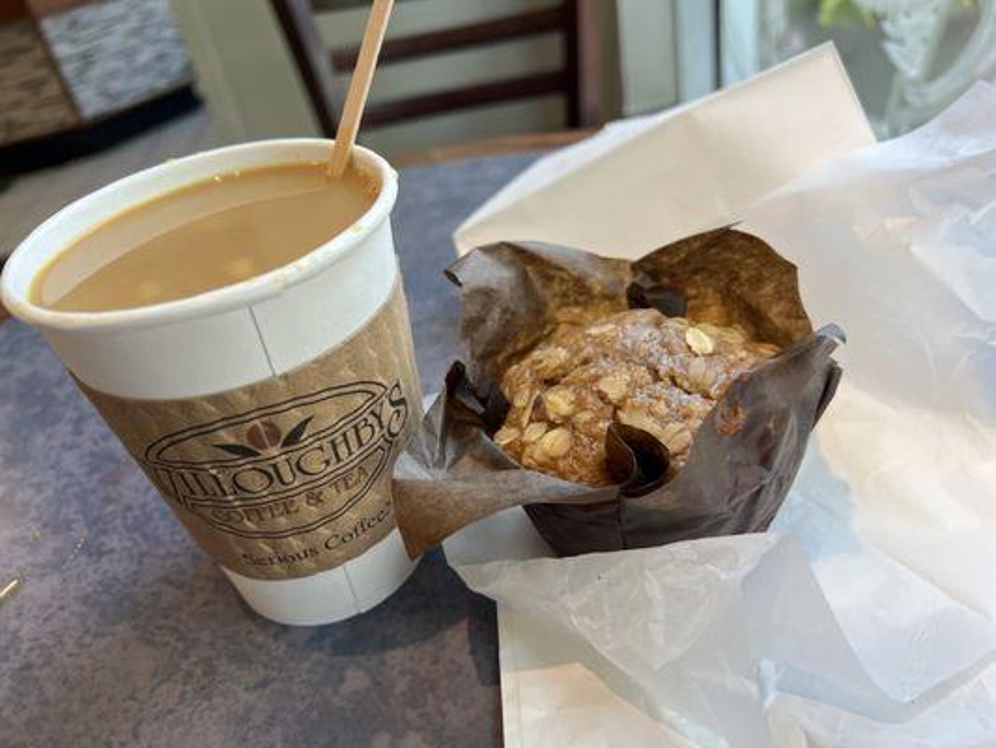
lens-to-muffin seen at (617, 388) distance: 351 millimeters
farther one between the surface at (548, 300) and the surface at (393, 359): The surface at (548, 300)
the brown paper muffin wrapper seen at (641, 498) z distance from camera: 316 millimeters
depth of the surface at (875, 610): 340 millimeters
